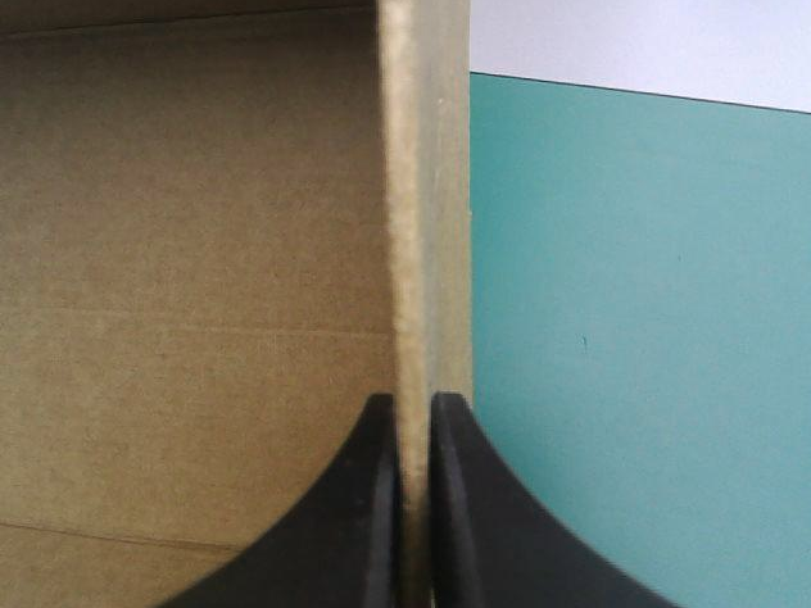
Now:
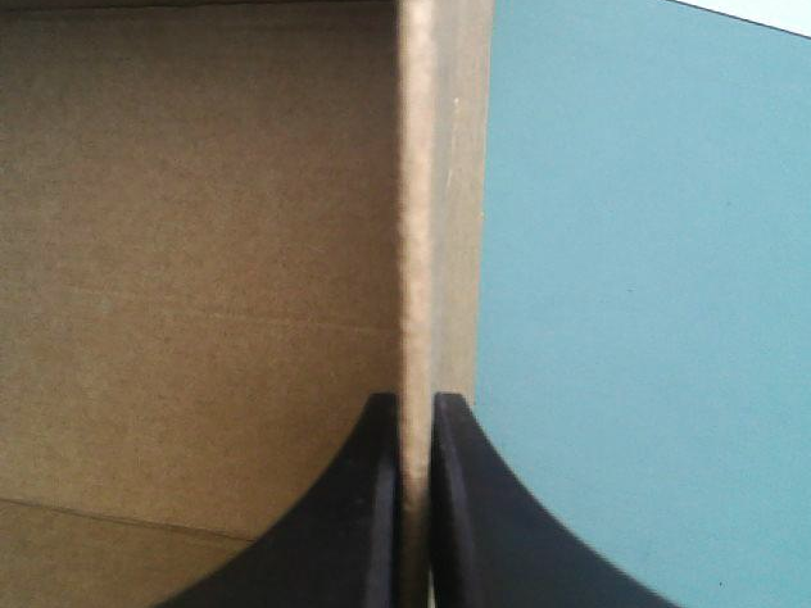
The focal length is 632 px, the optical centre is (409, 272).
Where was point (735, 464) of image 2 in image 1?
[679, 496]
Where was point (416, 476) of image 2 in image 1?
moved
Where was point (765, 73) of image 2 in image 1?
[710, 142]
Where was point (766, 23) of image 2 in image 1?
[707, 99]
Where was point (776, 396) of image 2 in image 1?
[721, 433]
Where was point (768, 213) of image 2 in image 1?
[712, 264]
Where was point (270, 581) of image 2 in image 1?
on the gripper
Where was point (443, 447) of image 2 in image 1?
on the gripper
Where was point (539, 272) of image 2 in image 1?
[501, 325]
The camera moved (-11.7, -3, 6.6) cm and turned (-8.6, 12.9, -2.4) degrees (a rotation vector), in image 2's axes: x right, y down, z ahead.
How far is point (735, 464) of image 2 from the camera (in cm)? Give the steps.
In image 1: (679, 496)
Lens distortion: small
Without the rotation = (679, 496) rotated by (8.6, -12.9, 2.4) degrees = (509, 390)
Shift in x = 509 − 735 = -226 px
Pixels from centre = 509 − 409 = 100 px
Depth = (focal length × move right − pixels from centre × move ahead) ÷ shift = (632 × (-11.7) − 100 × 6.6) ÷ (-226) = (-7394.4 − 660) ÷ (-226) = -8054.4 ÷ (-226) = 35.6 cm
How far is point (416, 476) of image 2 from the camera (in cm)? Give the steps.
In image 1: it moved, so can't triangulate
Estimated depth ≈ 9.7 cm
